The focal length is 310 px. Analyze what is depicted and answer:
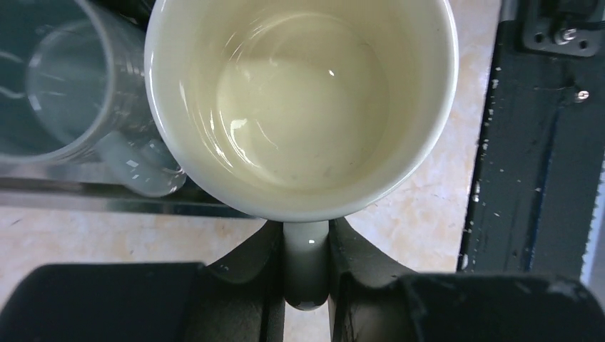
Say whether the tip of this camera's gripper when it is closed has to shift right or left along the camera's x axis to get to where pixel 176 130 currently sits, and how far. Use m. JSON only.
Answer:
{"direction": "left", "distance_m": 0.039}

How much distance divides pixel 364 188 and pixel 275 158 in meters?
0.043

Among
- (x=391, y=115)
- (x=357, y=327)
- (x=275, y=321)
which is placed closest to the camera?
(x=357, y=327)

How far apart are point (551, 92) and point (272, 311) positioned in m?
0.306

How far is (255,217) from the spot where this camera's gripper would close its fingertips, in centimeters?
11.1

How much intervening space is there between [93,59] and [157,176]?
122 millimetres

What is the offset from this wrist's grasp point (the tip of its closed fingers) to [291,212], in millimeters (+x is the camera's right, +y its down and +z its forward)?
(-5, -7, -56)

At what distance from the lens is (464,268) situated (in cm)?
27.6

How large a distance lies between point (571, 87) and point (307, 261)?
0.297 meters

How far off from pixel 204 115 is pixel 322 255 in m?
0.065

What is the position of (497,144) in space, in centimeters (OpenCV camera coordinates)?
(16.5, -2.3, 26.5)

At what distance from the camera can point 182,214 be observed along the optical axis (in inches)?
9.54

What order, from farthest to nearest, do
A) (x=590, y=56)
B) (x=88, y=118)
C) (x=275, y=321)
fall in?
1. (x=590, y=56)
2. (x=88, y=118)
3. (x=275, y=321)

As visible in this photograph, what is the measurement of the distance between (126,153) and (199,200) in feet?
0.270

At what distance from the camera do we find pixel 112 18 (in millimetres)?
154

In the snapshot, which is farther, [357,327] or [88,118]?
[88,118]

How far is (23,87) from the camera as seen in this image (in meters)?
0.214

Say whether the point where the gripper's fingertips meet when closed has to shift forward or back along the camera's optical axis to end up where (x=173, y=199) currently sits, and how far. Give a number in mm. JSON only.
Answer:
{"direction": "forward", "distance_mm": 86}

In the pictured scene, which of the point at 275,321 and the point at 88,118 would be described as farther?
the point at 88,118

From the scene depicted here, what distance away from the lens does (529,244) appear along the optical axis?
0.278m

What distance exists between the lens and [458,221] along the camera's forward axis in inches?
10.69

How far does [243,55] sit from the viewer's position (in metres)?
0.119

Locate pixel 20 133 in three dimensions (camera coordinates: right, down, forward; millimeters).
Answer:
(-175, -23, 186)

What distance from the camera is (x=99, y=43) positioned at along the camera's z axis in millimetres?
220

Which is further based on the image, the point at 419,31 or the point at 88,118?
the point at 88,118

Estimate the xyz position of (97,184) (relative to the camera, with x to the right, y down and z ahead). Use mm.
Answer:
(-158, 10, 230)

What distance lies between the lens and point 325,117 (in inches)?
4.87
